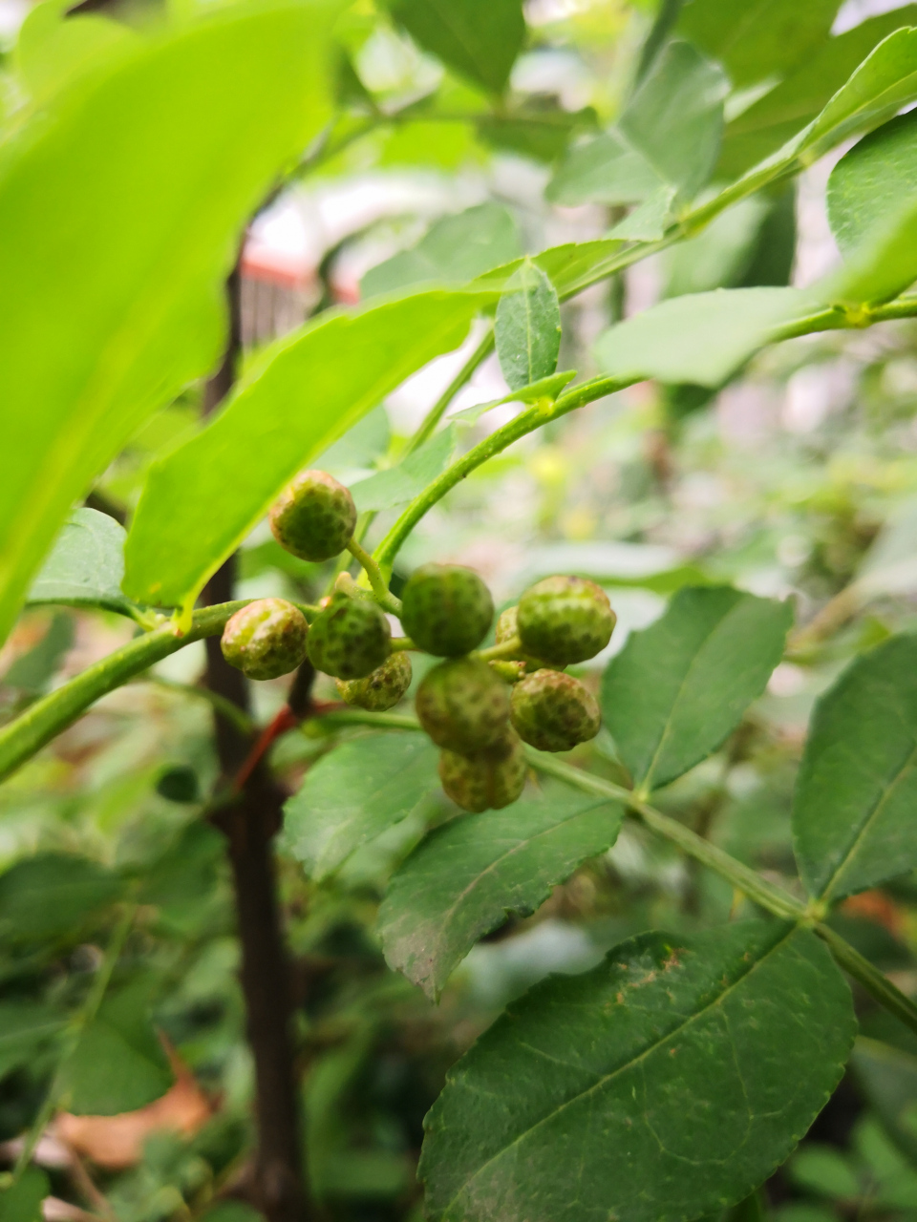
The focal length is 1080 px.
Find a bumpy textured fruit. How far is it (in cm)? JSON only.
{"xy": [565, 620], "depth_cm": 5.4}
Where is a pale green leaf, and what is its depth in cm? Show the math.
Pixel: (278, 434)
Edges: (123, 580), (439, 290)
Apparent size = sqrt((439 - 123)^2 + (580 - 290)^2) = 429 px
True size: about 1.8 cm
Depth = focal length * true size / apparent size = 1080 * 1.8 / 429 = 4.5 cm
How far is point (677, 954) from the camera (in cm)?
6.1
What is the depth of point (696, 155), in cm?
7.8
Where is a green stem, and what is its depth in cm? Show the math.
Pixel: (489, 451)
Edges: (374, 554), (638, 378)
Apparent size = sqrt((638 - 374)^2 + (554 - 378)^2) = 317 px
True size: about 1.6 cm
Depth = focal length * true size / apparent size = 1080 * 1.6 / 317 = 5.5 cm
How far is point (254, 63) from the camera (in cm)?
3.2
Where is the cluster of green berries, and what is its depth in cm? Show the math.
Pixel: (446, 632)
Edges: (270, 526), (597, 727)
Apparent size = sqrt((597 - 270)^2 + (727 - 526)^2) = 384 px
True size: about 2.0 cm
Depth = focal length * true size / apparent size = 1080 * 2.0 / 384 = 5.6 cm
